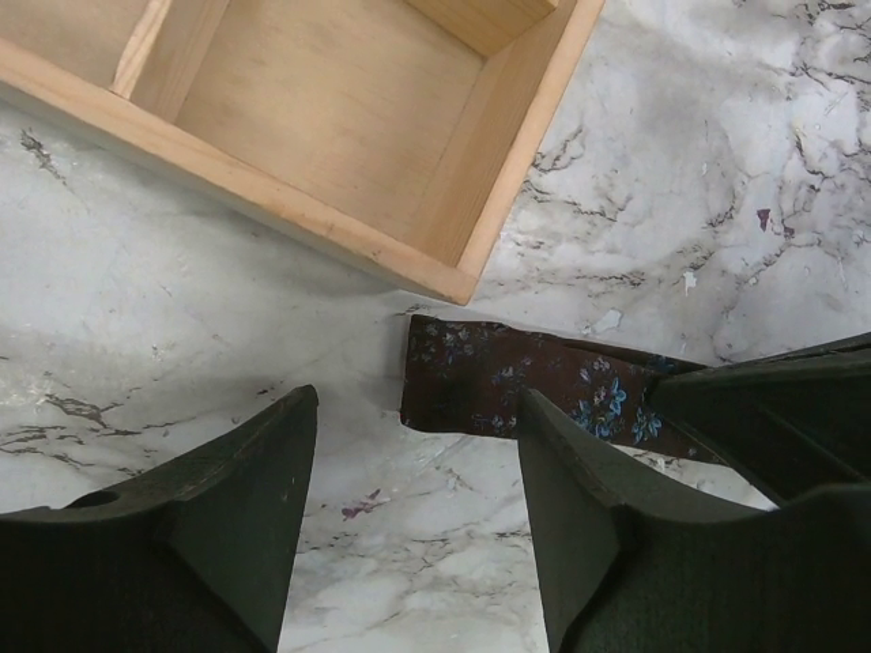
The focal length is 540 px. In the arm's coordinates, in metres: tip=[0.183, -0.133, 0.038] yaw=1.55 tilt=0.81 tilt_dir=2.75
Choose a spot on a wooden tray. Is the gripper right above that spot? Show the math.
Wooden tray: at (343, 121)
Going straight down, the gripper lands at: (388, 380)
Error right in the image ≈ -0.014 m
Error up in the image ≈ 0.080 m
Image right, in the arm's axes = (cos(yaw), sin(yaw)) = (cos(1.55), sin(1.55)) = (0.021, 1.000)
Image up, in the arm's axes = (-sin(yaw), cos(yaw)) = (-1.000, 0.021)
Move = error right × image right + error up × image up = -0.014 × (0.021, 1.000) + 0.080 × (-1.000, 0.021) = (-0.080, -0.012) m
Goal = tip + move = (0.183, -0.133) + (-0.080, -0.012) = (0.103, -0.145) m
Distance to move = √((-0.080)² + (-0.012)²) = 0.081 m
Lined up (within 0.02 m)? 0.081 ≥ 0.02, so no
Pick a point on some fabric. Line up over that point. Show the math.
Fabric: at (467, 367)
Going straight down, the gripper lands at: (388, 380)
Error right in the image ≈ 0.022 m
Error up in the image ≈ 0.005 m
Image right, in the arm's axes = (cos(yaw), sin(yaw)) = (cos(1.55), sin(1.55)) = (0.021, 1.000)
Image up, in the arm's axes = (-sin(yaw), cos(yaw)) = (-1.000, 0.021)
Move = error right × image right + error up × image up = 0.022 × (0.021, 1.000) + 0.005 × (-1.000, 0.021) = (-0.005, 0.022) m
Goal = tip + move = (0.183, -0.133) + (-0.005, 0.022) = (0.178, -0.111) m
Distance to move = √((-0.005)² + 0.022²) = 0.023 m
Lined up before moving (within 0.02 m)? 0.023 ≥ 0.02, so no
